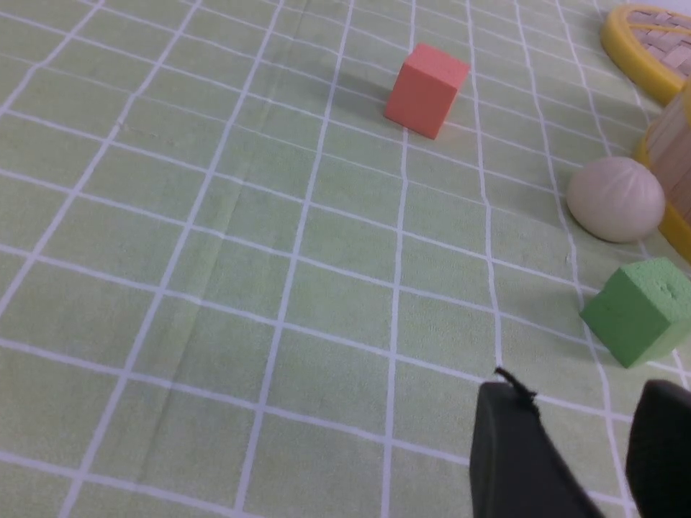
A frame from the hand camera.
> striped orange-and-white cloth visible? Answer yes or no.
no
> Would you say point (524, 155) or point (307, 160) is farther from the camera?
point (524, 155)
